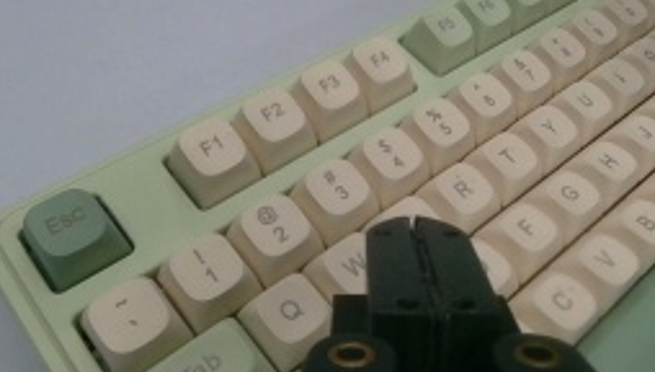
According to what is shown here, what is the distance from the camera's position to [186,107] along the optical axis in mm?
205

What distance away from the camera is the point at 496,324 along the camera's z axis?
7.3 cm

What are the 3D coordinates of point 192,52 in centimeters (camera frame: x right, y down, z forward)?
(-5.2, -5.1, 22.3)

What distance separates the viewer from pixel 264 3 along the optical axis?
245mm

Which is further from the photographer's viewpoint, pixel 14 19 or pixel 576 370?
pixel 14 19

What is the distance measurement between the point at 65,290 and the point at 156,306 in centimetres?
2.5

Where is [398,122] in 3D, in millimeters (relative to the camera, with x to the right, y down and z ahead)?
(21, -18, 165)

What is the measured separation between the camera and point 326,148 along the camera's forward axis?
15.7 centimetres

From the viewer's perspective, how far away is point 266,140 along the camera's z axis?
14.7 centimetres

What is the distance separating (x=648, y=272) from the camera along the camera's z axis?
0.470 feet

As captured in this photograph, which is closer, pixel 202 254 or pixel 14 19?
pixel 202 254

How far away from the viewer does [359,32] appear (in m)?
0.237

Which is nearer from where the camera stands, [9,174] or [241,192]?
[241,192]

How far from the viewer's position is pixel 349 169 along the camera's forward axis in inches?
5.71

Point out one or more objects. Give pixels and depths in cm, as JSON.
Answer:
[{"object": "keyboard", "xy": [529, 156], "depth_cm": 15.7}]

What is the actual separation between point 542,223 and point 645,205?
0.033m

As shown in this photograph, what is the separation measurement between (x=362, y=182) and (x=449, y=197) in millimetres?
24

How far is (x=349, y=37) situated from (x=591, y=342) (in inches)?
6.06
